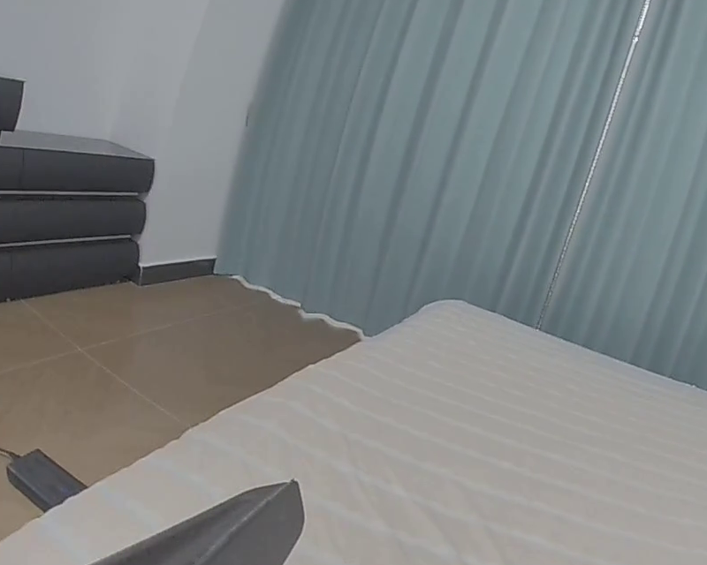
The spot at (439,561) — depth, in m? 0.470 metres
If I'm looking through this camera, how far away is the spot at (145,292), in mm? 1984 millimetres
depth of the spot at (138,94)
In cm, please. 200.5 centimetres
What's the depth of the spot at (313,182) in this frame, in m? 2.156 metres
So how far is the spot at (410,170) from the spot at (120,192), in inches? 47.6 inches
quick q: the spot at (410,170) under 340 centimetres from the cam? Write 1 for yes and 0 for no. 1
